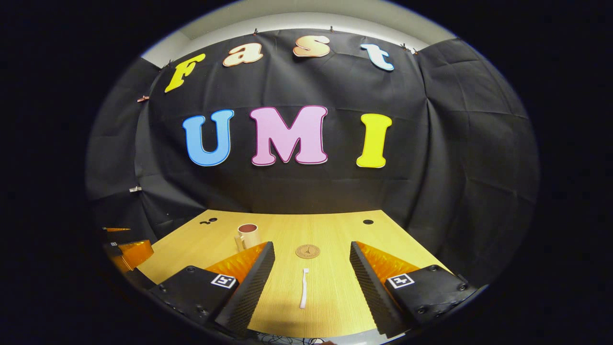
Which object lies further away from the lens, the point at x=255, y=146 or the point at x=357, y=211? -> The point at x=357, y=211, I'd say.
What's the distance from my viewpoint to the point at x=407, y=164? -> Estimated at 29.6in.
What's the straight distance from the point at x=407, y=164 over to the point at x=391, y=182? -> I'd say 6.2in.
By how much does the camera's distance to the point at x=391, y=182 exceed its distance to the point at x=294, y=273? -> Depth difference is 15.8in.
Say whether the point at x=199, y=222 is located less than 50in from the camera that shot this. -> Yes.
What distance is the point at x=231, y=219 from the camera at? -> About 28.4in from the camera.
